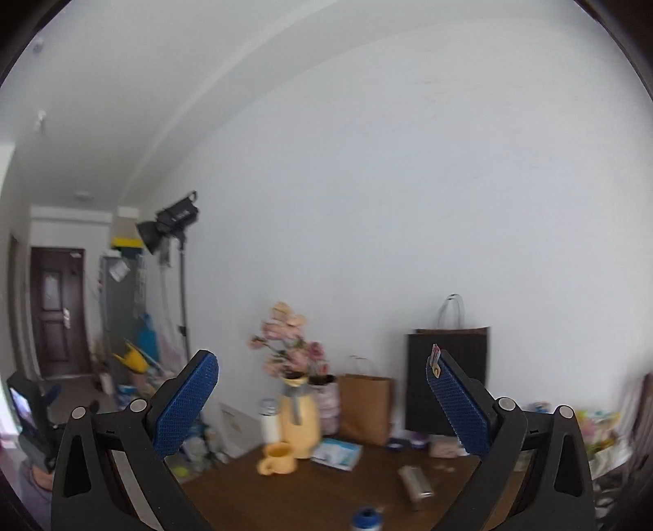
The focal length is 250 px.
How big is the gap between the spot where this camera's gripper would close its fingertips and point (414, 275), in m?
0.73

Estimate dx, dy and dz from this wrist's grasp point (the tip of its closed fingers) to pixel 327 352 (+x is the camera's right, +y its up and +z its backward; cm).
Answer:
(1.5, -26.3, -85.0)

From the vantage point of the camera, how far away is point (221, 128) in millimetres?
1514

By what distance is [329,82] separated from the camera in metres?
0.98

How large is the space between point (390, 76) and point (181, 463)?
8.761 ft

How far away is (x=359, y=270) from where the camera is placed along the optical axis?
2.980ft

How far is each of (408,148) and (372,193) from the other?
223 millimetres

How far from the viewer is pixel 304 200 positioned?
1055mm

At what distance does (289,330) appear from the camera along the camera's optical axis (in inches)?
27.50

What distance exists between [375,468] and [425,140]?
3.712ft

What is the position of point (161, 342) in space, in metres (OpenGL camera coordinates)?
(-1.572, -0.632, -2.021)

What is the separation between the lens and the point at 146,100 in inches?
42.68

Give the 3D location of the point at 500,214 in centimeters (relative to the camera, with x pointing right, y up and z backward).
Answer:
(55.9, 19.9, -62.8)

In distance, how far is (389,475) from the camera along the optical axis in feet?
1.89

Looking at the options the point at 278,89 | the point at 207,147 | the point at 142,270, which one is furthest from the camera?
the point at 142,270

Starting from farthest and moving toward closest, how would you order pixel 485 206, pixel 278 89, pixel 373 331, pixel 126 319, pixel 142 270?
1. pixel 142 270
2. pixel 126 319
3. pixel 278 89
4. pixel 373 331
5. pixel 485 206

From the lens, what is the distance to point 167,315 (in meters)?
1.91

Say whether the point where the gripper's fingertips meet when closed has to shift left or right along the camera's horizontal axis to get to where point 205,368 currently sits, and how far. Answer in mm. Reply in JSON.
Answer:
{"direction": "left", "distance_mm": 52}

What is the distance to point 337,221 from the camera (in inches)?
37.84

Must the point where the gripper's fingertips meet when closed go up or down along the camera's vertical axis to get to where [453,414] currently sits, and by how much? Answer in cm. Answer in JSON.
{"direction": "down", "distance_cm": 1.7}

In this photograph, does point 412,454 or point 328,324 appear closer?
point 412,454

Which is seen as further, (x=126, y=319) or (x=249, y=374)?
(x=126, y=319)

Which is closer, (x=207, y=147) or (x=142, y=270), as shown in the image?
(x=207, y=147)

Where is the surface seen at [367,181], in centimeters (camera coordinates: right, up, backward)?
(16.5, 36.2, -89.1)

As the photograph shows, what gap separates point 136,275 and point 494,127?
321.6cm

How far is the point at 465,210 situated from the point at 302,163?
73.4 cm

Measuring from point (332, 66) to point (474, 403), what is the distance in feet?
4.81
